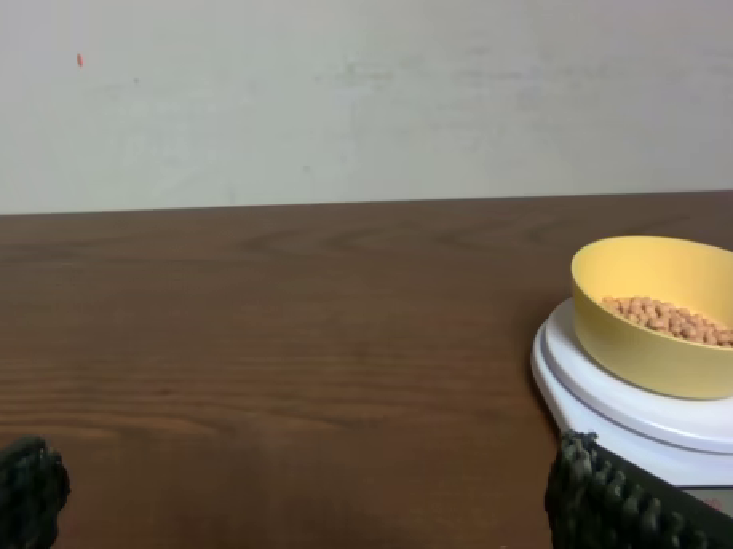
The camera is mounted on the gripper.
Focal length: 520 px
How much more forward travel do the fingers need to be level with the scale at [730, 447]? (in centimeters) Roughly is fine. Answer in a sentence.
Looking down the gripper's axis, the fingertips are behind the scale at [730, 447] by 13 centimeters.
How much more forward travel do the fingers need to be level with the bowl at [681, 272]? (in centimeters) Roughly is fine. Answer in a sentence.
Looking down the gripper's axis, the fingertips are behind the bowl at [681, 272] by 23 centimeters.
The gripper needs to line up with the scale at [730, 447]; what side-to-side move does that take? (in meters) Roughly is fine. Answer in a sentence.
The left-right offset of the scale at [730, 447] with respect to the end effector is 0.22 meters to the right.
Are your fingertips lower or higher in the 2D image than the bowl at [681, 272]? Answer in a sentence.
In the 2D image, the fingertips appear lower than the bowl at [681, 272].
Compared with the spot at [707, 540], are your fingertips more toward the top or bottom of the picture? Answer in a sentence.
The fingertips are closer to the top edge than the spot at [707, 540].
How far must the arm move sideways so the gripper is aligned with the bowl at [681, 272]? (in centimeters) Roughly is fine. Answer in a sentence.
Measured left/right from the fingertips, the bowl at [681, 272] sits 24 centimeters to the right.
